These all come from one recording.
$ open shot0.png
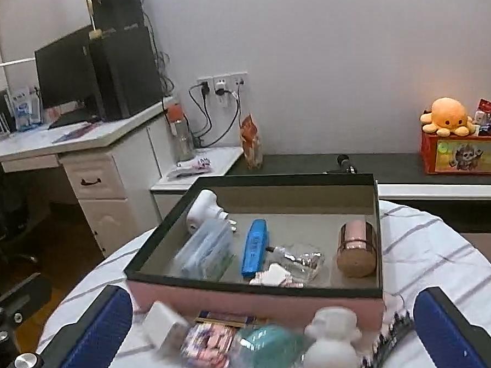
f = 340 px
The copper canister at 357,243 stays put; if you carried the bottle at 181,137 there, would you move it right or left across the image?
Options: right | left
right

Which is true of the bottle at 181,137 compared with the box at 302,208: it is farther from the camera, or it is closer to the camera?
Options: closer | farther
farther

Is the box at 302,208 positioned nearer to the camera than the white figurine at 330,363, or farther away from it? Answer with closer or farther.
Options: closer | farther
farther

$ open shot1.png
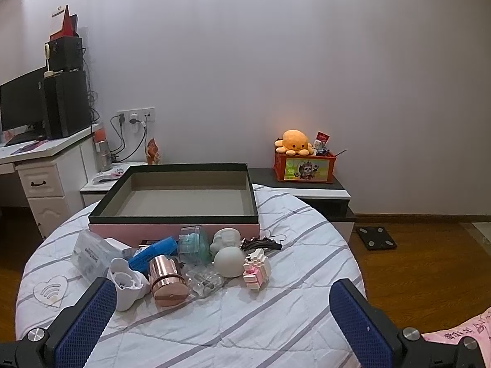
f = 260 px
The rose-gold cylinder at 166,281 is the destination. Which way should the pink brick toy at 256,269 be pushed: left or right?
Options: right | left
left

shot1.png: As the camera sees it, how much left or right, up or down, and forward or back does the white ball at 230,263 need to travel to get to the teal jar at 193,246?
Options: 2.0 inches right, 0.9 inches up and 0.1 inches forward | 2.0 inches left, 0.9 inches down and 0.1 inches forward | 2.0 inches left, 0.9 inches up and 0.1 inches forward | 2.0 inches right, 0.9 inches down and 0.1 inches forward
2.0 inches left, 0.9 inches up and 0.1 inches forward

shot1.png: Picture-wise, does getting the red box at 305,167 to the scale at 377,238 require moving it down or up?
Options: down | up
down

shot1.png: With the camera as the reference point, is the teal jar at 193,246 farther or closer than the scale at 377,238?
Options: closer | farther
closer

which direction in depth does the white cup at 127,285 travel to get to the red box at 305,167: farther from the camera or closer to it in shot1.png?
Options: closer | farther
farther

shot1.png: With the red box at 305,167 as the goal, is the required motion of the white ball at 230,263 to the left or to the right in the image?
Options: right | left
right

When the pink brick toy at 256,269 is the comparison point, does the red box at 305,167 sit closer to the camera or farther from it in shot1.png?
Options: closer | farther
farther

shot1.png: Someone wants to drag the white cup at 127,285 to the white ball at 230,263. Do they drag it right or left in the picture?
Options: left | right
right

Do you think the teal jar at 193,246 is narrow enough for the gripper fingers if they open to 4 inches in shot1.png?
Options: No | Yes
Yes

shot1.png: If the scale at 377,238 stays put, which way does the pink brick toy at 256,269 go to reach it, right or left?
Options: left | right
right

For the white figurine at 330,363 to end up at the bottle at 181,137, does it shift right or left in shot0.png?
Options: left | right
left

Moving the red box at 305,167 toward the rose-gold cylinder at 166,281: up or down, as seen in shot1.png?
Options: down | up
down

